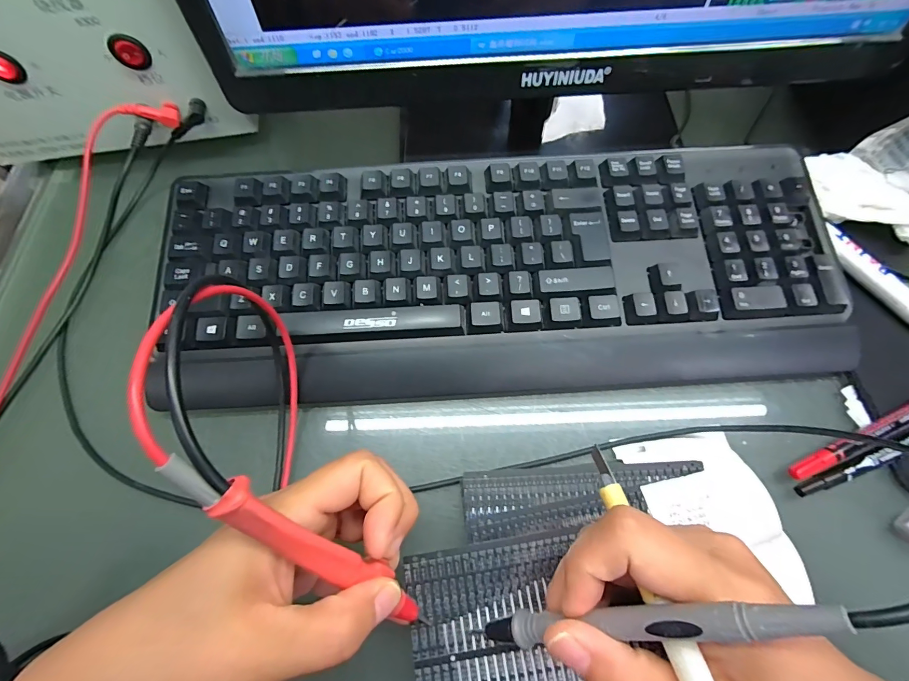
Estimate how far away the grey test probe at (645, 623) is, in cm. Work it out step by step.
Endpoints: (484, 630), (848, 619)
True size ≈ 12.7 cm
Size in the image = √((848 − 484)² + (630 − 619)²) = 364 px
Focal length ≈ 390 px
Depth = focal length × true size ÷ size in the image = 390 × 12.7 ÷ 364 = 13.6 cm
